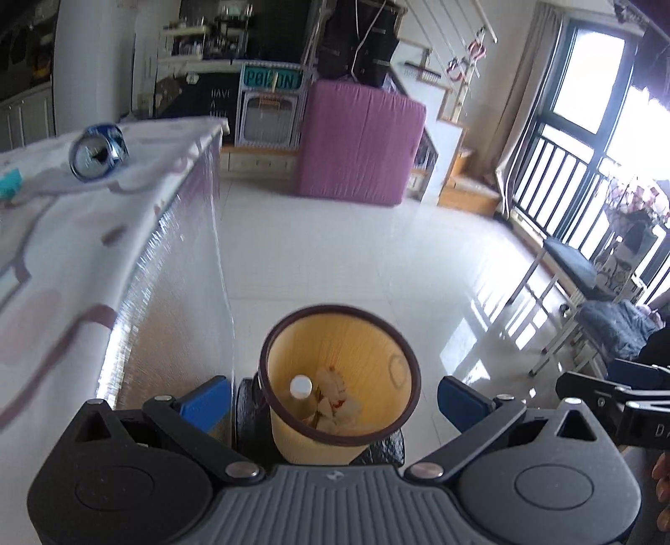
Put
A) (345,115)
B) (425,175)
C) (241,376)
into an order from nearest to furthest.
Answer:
1. (241,376)
2. (345,115)
3. (425,175)

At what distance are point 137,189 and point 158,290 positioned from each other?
11.7 centimetres

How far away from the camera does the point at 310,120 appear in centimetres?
158.1

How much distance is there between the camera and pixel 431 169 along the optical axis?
6.913 feet

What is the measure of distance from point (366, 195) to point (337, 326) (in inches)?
63.33

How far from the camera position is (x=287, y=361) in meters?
0.54

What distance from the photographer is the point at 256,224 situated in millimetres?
1617

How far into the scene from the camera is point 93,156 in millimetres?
241

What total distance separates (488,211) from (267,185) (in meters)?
1.84

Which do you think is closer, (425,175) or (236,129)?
(236,129)

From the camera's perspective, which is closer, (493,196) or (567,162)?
(567,162)

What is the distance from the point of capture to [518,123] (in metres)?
2.02

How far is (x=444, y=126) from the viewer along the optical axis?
186.3 cm

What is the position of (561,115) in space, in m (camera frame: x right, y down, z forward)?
(1.891, -1.601, 1.744)

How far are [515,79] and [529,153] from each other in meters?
0.72

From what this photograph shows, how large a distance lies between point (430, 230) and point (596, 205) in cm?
135.1

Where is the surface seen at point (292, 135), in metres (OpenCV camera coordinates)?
(-0.282, -1.108, 1.805)

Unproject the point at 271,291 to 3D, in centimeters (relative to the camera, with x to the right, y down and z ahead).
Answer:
(-26.6, -6.5, 127.9)

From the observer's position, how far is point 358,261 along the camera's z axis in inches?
61.23

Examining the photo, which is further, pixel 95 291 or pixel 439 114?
pixel 439 114

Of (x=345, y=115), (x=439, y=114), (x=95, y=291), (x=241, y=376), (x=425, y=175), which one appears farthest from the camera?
(x=425, y=175)

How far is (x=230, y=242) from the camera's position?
1.46 metres

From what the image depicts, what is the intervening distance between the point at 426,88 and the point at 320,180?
0.98m
